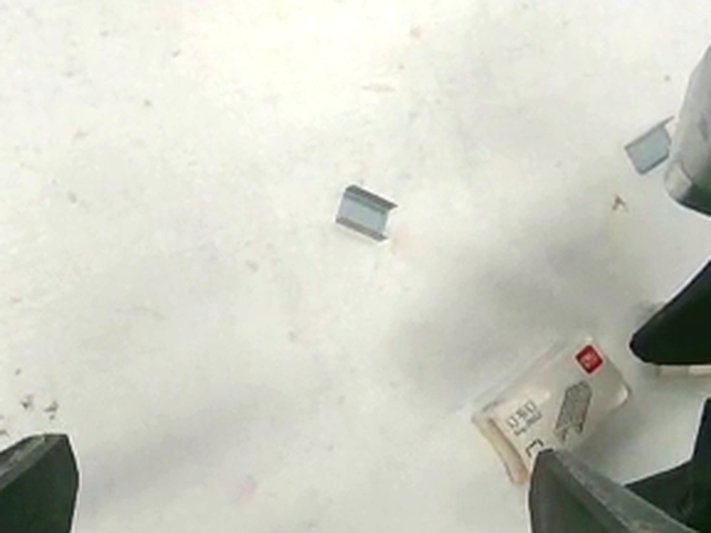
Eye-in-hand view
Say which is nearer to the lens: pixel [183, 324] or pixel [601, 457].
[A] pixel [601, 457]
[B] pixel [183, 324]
[B]
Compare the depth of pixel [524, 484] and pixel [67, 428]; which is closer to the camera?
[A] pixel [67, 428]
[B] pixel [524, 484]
[A]
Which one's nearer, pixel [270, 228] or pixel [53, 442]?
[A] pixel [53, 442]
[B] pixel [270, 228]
[A]
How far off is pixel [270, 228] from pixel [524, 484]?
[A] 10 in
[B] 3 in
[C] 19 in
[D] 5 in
[D]
